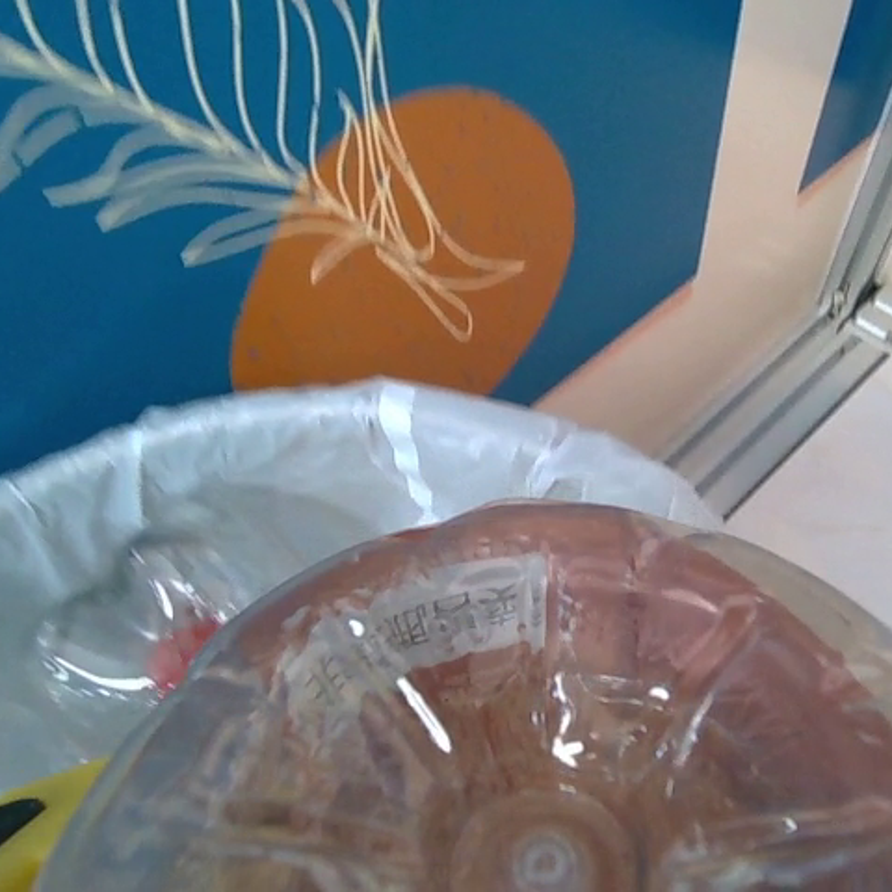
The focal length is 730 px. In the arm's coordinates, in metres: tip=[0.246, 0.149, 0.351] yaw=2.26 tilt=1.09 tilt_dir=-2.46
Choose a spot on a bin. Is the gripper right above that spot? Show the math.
Bin: pixel (64, 539)
Where the gripper would land: (557, 717)
Offset right in the picture ≈ -0.134 m
Offset up in the picture ≈ 0.070 m
Picture right, in the arm's axes = (cos(yaw), sin(yaw)) = (cos(2.26), sin(2.26)) = (-0.636, 0.772)
Picture up, in the arm's axes = (-sin(yaw), cos(yaw)) = (-0.772, -0.636)
Move = offset right * picture right + offset up * picture up = -0.134 * (-0.636, 0.772) + 0.070 * (-0.772, -0.636) = (0.031, -0.148) m
Target = tip + move = (0.246, 0.149) + (0.031, -0.148) = (0.277, 0.001) m
Distance to move = sqrt(0.031^2 + (-0.148)^2) = 0.151 m
Lined up (within 0.02 m)? 0.151 >= 0.02, so no
